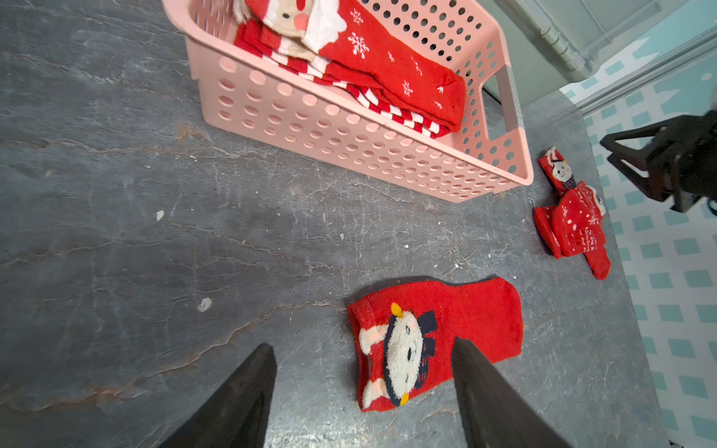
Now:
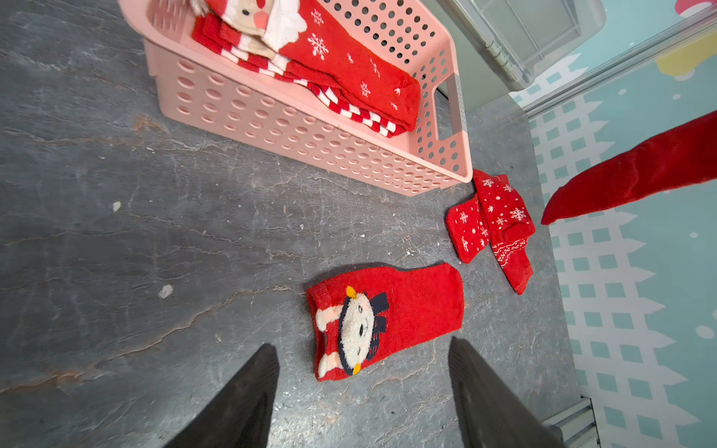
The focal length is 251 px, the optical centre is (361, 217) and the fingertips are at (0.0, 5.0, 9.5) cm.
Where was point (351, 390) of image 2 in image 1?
[398, 423]
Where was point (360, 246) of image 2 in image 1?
[403, 258]
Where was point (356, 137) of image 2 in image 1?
[401, 136]
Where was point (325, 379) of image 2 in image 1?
[370, 409]
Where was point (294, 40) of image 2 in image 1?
[334, 40]
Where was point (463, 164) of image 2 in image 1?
[522, 164]
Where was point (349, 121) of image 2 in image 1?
[391, 122]
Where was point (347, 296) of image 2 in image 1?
[393, 315]
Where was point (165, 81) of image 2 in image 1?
[207, 84]
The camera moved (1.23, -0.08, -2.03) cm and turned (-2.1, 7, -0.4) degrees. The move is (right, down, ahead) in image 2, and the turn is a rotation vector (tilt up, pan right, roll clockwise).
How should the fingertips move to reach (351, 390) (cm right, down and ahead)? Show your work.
Same point in image 1: (398, 423)
Lens distortion: small
Corrected for the turn = (398, 423) rotated by (2.1, -7, 0.4) degrees = (365, 406)
Disparity in y = 406 − 390 = 16 px
Pixels from centre = 406 − 217 = 189 px
Depth = (focal length × move down − pixels from centre × move ahead) ÷ disparity = (251 × (-0.08) − 189 × (-2.03)) ÷ 16 = (-20.08 − (-383.67)) ÷ 16 = 363.59 ÷ 16 = 22.7 cm
Right of the camera ≈ -1.0 cm
Down from the camera ≈ 14.7 cm
From the fingertips = (right, down, depth) − fingertips = (-1.0, 14.7, 22.7) − (0.0, 5.0, 9.5) = (-1.0, 9.7, 13.2) cm
If I closed now, would that point be between the fingertips? no
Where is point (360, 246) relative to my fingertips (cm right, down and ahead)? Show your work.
Same point in image 1: (403, 258)
Lens distortion: small
Corrected for the turn = (403, 258) rotated by (2.1, -7, 0.4) degrees = (372, 248)
Disparity in x = 372 − 360 = 12 px
Pixels from centre = 372 − 361 = 11 px
Depth = (focal length × move right − pixels from centre × move ahead) ÷ disparity = (251 × 1.23 − 11 × (-2.03)) ÷ 12 = (308.73 − (-22.33)) ÷ 12 = 331.06 ÷ 12 = 27.6 cm
Right of the camera ≈ -0.2 cm
Down from the camera ≈ 3.0 cm
From the fingertips = (right, down, depth) − fingertips = (-0.2, 3.0, 27.6) − (0.0, 5.0, 9.5) = (-0.2, -2.0, 18.1) cm
If I closed now, would that point be between the fingertips? no
